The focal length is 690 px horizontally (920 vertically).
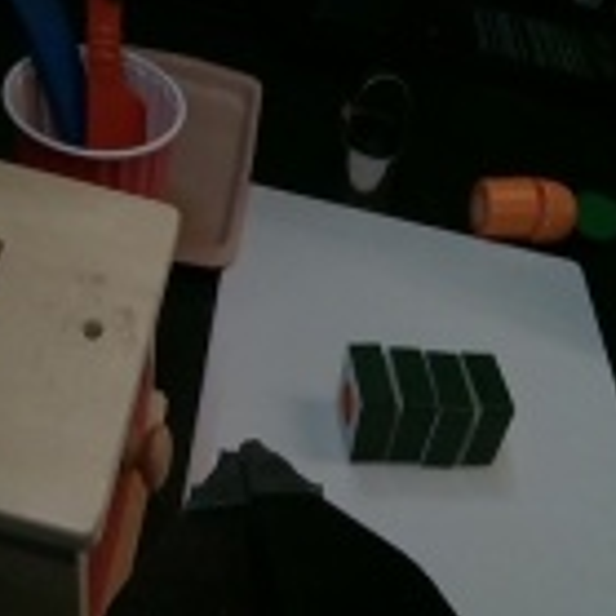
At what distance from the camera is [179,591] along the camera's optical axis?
0.290 ft

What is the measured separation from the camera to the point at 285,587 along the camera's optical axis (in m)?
0.089

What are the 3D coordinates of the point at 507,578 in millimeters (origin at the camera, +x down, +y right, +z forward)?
(104, 102, 357)

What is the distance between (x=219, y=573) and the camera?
0.094m

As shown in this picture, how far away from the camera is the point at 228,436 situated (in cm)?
37.3

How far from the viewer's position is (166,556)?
0.097 m

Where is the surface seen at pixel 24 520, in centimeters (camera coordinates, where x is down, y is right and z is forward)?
(4.8, -8.5, 19.5)

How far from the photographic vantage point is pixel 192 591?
0.088 metres

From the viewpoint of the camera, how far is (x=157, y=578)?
9.2cm

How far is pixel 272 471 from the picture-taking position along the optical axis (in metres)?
0.126

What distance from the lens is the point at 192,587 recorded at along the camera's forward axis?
8.9 cm
